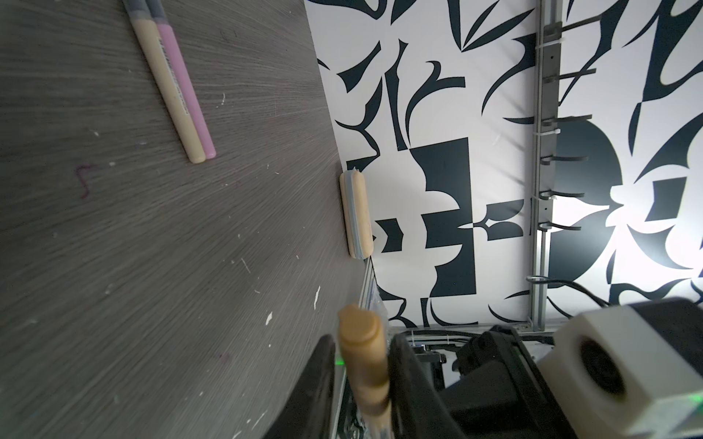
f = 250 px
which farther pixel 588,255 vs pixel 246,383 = Pixel 588,255.
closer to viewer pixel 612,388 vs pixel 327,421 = Pixel 327,421.
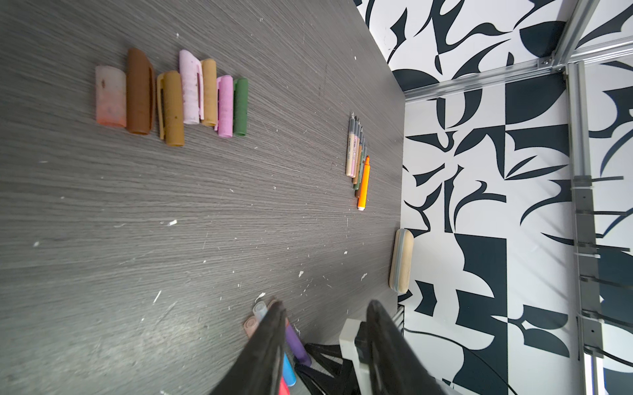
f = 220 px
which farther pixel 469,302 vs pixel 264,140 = Pixel 469,302.
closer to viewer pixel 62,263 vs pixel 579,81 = Pixel 62,263.
